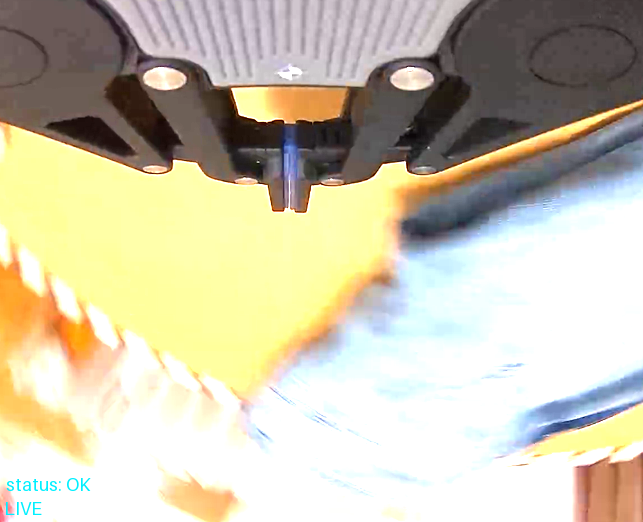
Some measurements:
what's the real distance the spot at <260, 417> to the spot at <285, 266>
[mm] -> 170mm
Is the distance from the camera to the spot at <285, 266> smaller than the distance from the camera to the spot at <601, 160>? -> no
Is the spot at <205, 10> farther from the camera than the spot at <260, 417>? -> no
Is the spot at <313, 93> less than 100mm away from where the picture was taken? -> no
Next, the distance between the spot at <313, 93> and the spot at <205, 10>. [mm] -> 104mm
